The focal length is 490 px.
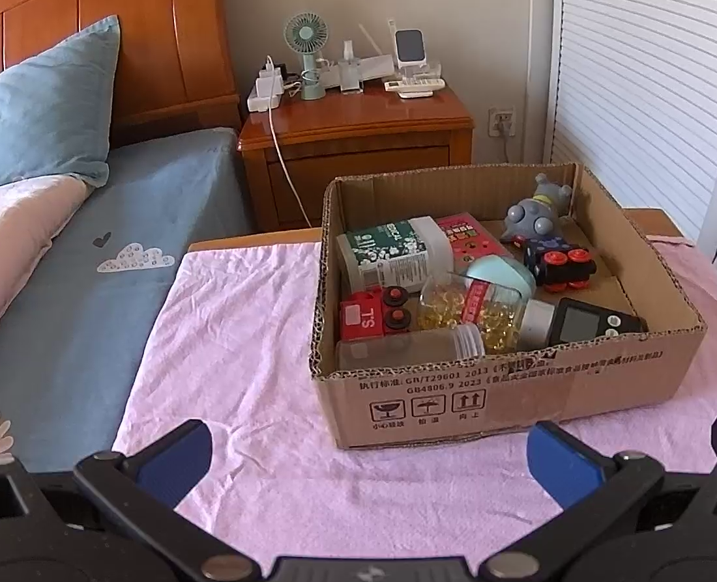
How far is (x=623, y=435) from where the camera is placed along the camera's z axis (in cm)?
28.8

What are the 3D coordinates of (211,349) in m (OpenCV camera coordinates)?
(-0.124, 0.049, 0.396)

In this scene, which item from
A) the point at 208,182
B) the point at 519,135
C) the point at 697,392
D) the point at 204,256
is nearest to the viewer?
the point at 697,392

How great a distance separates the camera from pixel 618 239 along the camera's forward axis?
0.374 m

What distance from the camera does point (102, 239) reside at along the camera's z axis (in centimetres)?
72.9

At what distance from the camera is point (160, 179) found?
0.874 meters

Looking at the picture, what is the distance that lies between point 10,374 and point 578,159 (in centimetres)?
129.0

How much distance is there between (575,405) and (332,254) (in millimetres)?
210

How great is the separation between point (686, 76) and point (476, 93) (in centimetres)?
70.6

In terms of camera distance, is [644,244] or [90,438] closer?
[644,244]

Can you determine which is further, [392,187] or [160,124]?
[160,124]

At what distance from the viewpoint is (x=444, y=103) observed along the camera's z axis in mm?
987

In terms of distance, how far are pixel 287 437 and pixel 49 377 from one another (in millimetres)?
371

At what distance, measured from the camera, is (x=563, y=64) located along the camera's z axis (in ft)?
3.690

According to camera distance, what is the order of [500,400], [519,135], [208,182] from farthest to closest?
[519,135]
[208,182]
[500,400]

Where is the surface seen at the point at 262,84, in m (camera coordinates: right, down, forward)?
(-0.220, -0.473, 1.027)

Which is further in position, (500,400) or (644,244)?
(644,244)

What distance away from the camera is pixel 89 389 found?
48.4cm

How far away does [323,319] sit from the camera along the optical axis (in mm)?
301

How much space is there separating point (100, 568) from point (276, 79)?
111.2cm

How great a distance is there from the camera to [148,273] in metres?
0.648

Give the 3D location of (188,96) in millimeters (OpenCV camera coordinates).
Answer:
(-402, -462, 1034)

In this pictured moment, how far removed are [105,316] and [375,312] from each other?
422 mm
